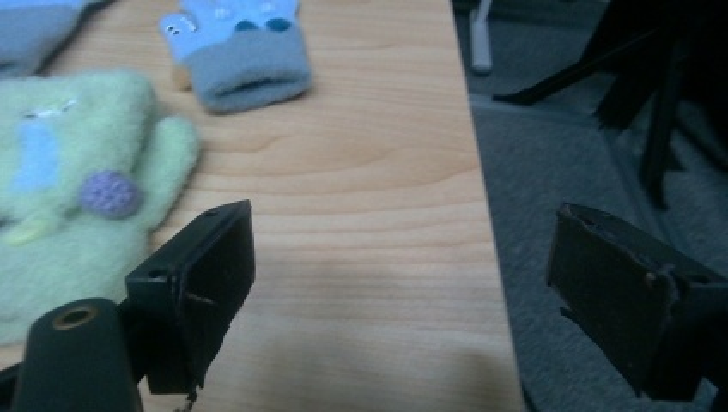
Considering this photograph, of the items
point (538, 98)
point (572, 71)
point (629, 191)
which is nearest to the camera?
point (629, 191)

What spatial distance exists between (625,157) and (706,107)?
36.6 cm

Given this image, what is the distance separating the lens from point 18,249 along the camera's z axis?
0.107 m

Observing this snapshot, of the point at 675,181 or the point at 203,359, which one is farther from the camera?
the point at 675,181

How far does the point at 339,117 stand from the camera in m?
0.184

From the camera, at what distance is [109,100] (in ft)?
0.450

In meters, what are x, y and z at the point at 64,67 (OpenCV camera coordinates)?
(-0.158, -0.073, 0.196)

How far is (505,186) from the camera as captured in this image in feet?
3.315

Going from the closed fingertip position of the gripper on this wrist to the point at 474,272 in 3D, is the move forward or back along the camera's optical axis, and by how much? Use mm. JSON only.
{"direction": "forward", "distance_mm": 22}

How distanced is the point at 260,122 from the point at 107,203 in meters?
0.078

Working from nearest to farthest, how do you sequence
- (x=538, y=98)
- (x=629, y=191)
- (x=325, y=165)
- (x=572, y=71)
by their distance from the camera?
1. (x=325, y=165)
2. (x=629, y=191)
3. (x=572, y=71)
4. (x=538, y=98)

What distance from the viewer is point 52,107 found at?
133 mm

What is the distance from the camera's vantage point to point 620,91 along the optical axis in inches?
43.70

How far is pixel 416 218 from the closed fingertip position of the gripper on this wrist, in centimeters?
3.7

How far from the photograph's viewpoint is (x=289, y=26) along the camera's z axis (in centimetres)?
21.7

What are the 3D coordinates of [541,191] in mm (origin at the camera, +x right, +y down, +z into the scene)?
(482, -38, 1006)

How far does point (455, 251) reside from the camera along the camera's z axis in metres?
0.140

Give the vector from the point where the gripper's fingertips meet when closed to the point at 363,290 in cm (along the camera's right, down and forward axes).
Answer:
(-0.9, 2.2, 1.5)

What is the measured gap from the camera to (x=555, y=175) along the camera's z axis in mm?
1046

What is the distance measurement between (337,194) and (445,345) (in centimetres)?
7.0

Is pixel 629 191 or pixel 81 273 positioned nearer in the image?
pixel 81 273

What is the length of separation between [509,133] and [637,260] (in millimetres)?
1180

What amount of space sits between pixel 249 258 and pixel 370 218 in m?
0.063

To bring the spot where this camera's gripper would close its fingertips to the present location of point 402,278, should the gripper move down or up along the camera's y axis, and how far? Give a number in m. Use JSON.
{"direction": "down", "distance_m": 0.019}

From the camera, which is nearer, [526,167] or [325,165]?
[325,165]

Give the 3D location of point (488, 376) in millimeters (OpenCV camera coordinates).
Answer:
(38, 52, 112)

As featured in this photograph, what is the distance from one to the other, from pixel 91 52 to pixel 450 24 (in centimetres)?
22.2
